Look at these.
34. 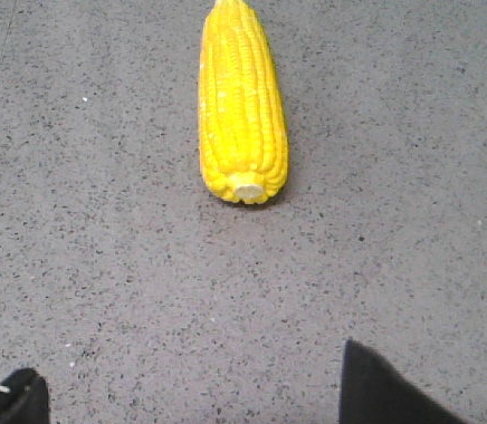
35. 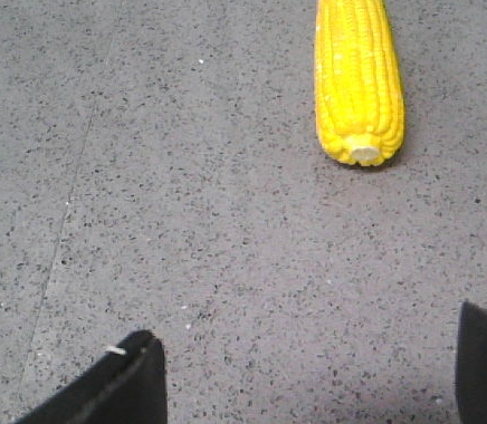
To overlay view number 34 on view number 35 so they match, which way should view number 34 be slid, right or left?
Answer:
right
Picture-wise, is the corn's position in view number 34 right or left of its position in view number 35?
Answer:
left
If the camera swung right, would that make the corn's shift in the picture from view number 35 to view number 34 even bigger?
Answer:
yes
